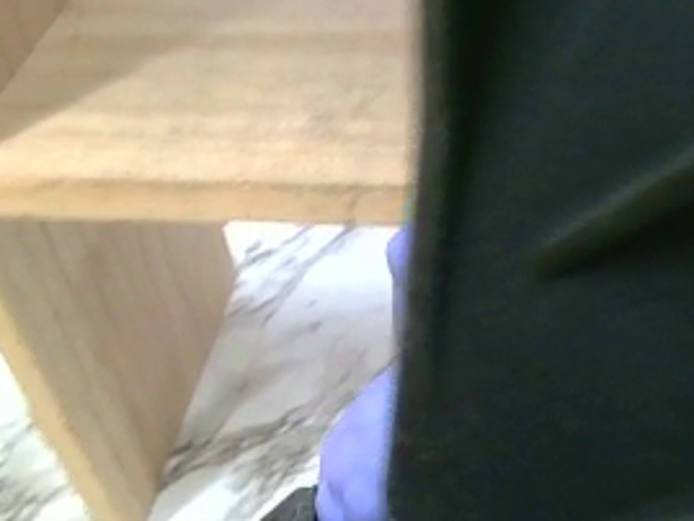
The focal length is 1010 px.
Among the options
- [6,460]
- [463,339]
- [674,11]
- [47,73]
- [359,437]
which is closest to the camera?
[674,11]

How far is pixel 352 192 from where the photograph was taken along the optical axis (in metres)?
0.326

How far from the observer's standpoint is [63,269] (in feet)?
1.412

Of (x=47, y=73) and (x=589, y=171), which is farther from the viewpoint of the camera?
(x=47, y=73)

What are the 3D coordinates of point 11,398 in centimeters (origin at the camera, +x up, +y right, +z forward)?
(-7.7, -18.1, 58.3)

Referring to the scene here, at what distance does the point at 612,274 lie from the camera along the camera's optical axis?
6.6 centimetres

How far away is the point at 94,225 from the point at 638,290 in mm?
411

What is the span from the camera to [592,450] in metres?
0.073

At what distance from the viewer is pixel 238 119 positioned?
36.1 cm

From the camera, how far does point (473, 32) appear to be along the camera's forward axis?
0.067 meters

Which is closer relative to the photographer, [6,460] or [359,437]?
[359,437]

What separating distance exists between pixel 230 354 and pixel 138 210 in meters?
0.249

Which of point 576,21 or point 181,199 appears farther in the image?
point 181,199

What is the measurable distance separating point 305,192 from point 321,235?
1.064ft

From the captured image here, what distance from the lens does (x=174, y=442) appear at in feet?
1.774

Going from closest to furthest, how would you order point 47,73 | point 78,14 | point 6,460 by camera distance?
point 47,73 < point 78,14 < point 6,460

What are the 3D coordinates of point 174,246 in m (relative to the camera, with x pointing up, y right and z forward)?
(0.006, -0.086, 0.542)

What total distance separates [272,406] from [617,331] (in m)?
0.492

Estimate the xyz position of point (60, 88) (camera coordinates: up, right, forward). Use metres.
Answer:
(0.059, -0.099, 0.390)

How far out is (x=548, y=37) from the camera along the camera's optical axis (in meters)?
0.064

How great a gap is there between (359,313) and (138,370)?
0.145 meters

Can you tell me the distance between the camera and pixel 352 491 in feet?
0.407
